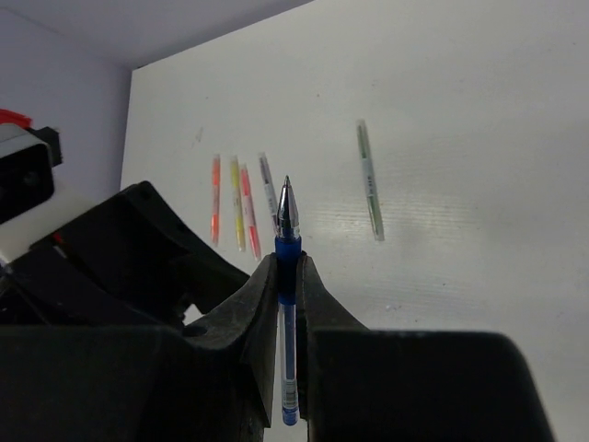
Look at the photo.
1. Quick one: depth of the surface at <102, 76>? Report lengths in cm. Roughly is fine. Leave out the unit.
77
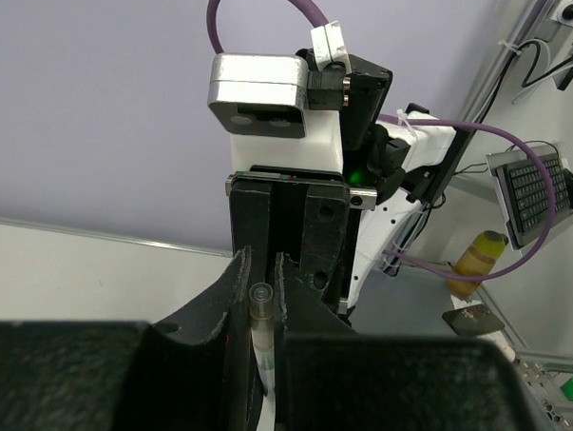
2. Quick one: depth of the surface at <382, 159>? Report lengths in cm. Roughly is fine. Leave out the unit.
31
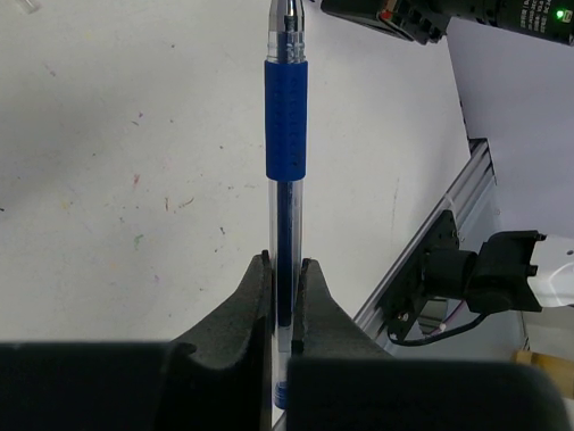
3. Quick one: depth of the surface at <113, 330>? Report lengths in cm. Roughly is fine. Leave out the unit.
29
